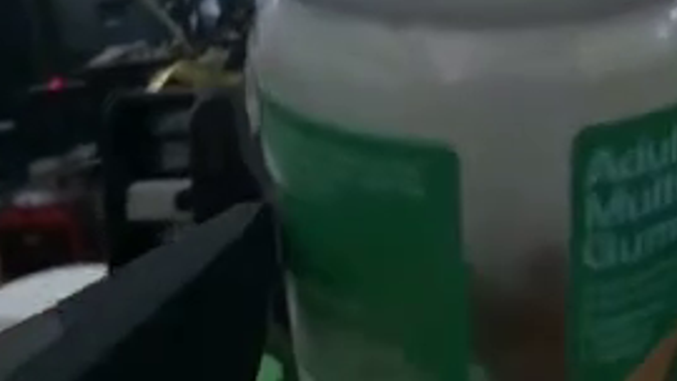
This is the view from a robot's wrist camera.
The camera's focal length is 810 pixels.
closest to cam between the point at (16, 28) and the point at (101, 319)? point at (101, 319)
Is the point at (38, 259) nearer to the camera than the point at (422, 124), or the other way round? point at (422, 124)
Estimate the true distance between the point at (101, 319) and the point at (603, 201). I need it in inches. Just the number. 2.1
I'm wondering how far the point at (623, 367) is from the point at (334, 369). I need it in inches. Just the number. 1.4
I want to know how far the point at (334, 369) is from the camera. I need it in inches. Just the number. 4.3
